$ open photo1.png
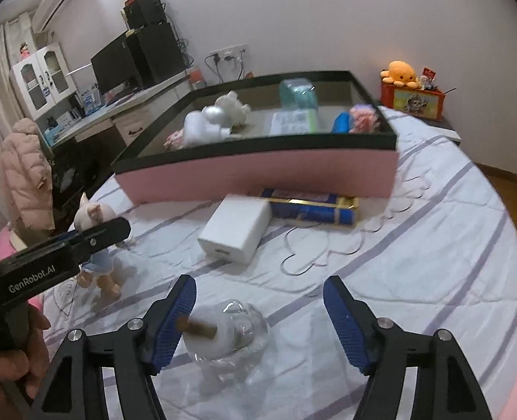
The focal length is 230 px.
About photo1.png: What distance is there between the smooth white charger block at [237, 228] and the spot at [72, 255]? It's about 11.4 centimetres.
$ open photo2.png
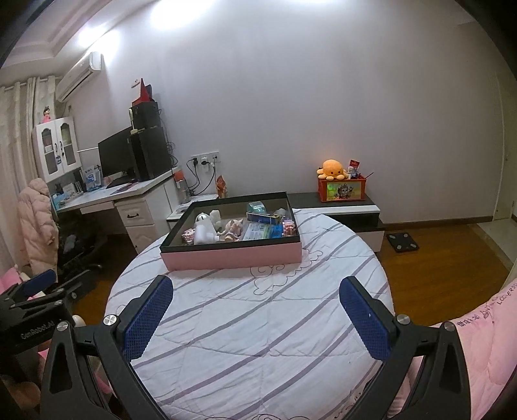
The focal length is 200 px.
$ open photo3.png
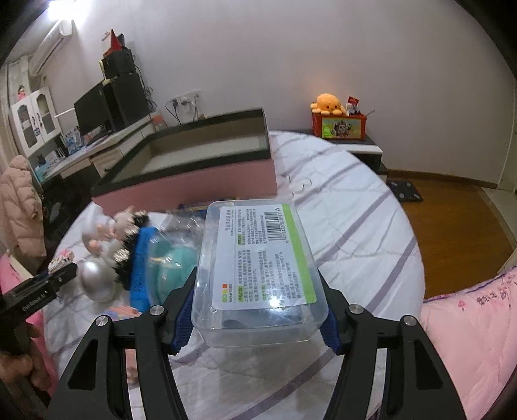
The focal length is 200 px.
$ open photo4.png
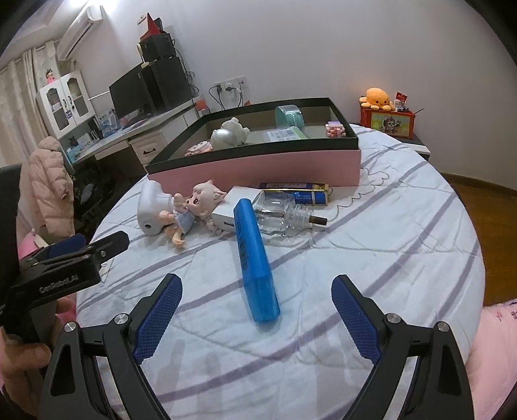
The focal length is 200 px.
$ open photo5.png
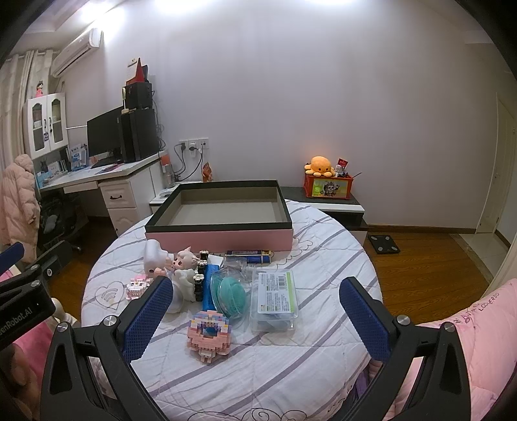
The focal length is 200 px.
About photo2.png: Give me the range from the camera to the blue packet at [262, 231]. About 42.5 centimetres.
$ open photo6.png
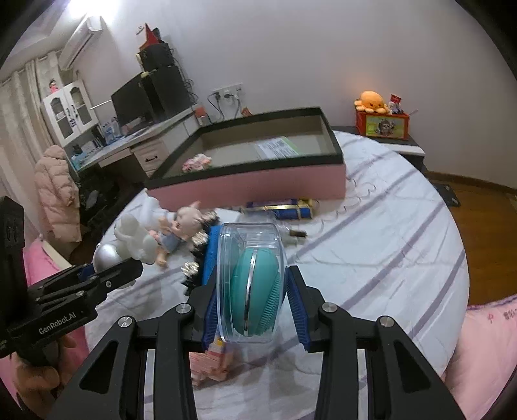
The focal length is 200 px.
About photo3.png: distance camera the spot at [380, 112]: 106.9 centimetres, roughly.
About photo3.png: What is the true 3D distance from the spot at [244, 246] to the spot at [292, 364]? ~8.6 centimetres
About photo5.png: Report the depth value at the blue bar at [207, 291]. 25.8 centimetres.
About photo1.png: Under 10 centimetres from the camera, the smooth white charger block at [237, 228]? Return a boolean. False
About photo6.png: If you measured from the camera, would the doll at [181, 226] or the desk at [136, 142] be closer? The doll, by the look of it.
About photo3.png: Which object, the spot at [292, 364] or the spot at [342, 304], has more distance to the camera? I'd go with the spot at [292, 364].
